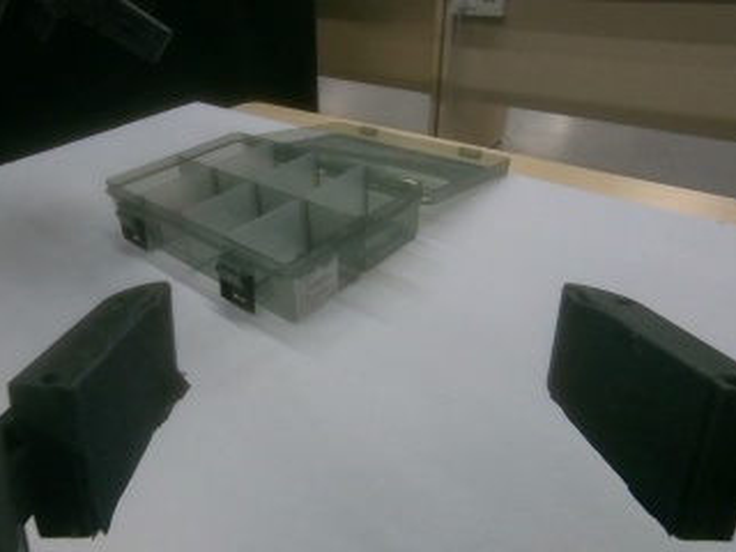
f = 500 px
Of the spot at pixel (247, 330) and the spot at pixel (97, 51), the one with the larger depth is the spot at pixel (97, 51).
Of the spot at pixel (645, 212) and the spot at pixel (622, 387), the shallower in depth is the spot at pixel (622, 387).
The spot at pixel (86, 231) sits deeper in the scene than the spot at pixel (116, 284), by 5.6 centimetres.
The box located at (263, 219) and the spot at pixel (566, 376) differ in depth, and the closer of them is the spot at pixel (566, 376).
The actual distance between the spot at pixel (86, 231) and the spot at pixel (116, 284) is close to 8.8 centimetres.
